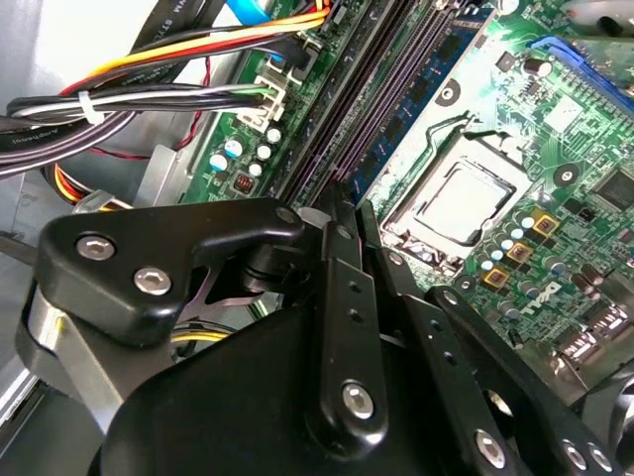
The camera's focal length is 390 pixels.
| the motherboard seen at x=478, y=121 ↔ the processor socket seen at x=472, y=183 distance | 3 centimeters. |
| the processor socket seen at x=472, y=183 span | 7 centimeters. |
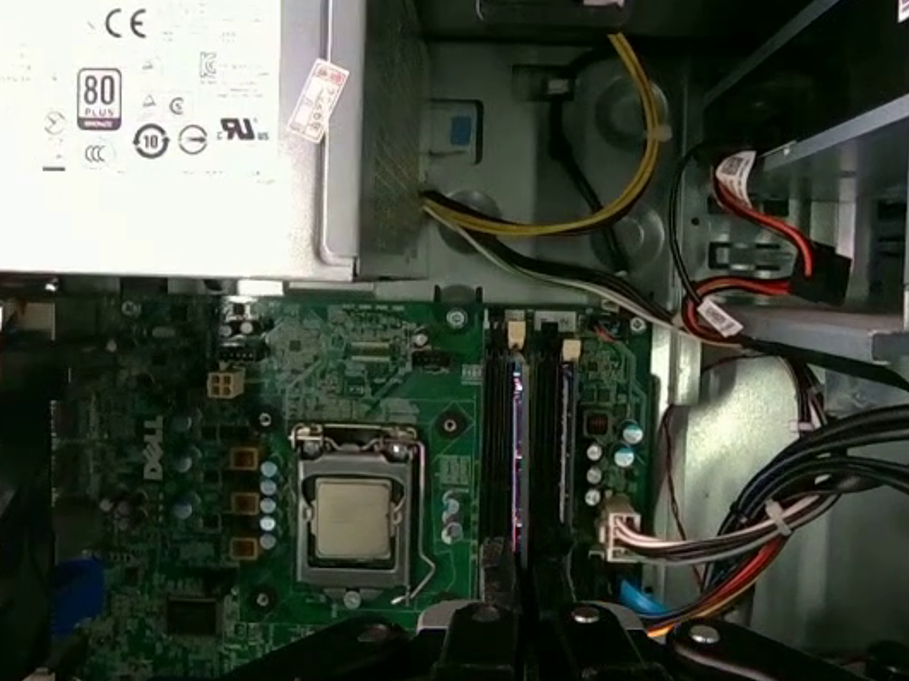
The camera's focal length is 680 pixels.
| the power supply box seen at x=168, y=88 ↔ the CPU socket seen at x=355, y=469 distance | 18 centimeters. |
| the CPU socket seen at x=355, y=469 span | 7 centimeters. |
